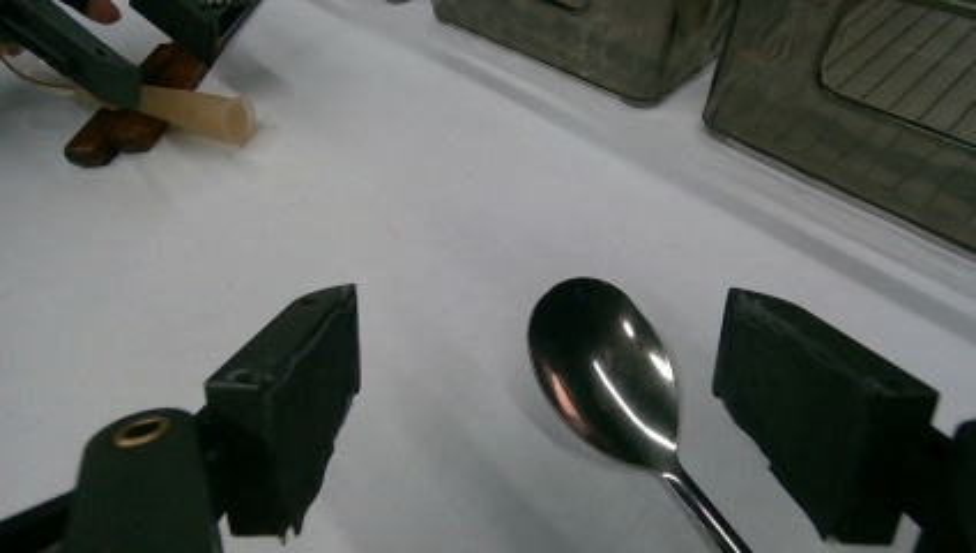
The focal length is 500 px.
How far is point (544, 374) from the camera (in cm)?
12.7
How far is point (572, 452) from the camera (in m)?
0.125
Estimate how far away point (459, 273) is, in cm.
16.5
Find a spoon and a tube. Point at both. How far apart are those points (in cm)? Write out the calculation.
Spoon: pixel (604, 369), depth ≈ 12.7 cm
Tube: pixel (201, 111), depth ≈ 21.8 cm
Offset in the image plane ≈ 18.2 cm
Depth offset = 21.8 − 12.7 = 9.1 cm
Straight-line distance = √(offset in the image plane² + depth offset²) = √(18.2² + 9.1²) = 20.3 cm
